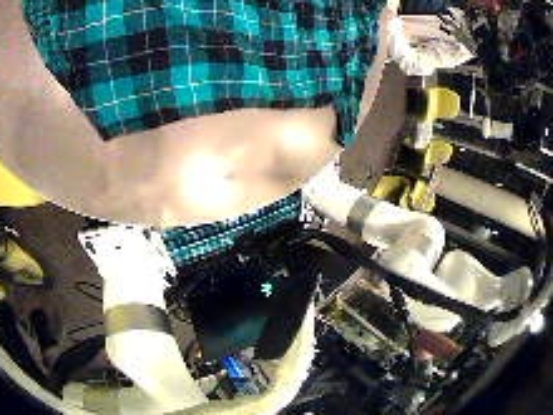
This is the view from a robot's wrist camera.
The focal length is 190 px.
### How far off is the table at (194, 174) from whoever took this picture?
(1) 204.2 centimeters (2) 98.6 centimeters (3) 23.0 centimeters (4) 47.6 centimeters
3

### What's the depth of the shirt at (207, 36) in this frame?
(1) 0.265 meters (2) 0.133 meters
2

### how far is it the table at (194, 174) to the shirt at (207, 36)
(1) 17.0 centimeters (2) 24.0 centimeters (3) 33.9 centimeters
1

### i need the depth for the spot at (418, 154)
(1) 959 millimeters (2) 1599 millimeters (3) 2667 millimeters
3

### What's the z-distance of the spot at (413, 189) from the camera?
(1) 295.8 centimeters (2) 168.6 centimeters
1

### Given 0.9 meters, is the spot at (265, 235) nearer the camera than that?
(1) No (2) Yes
2

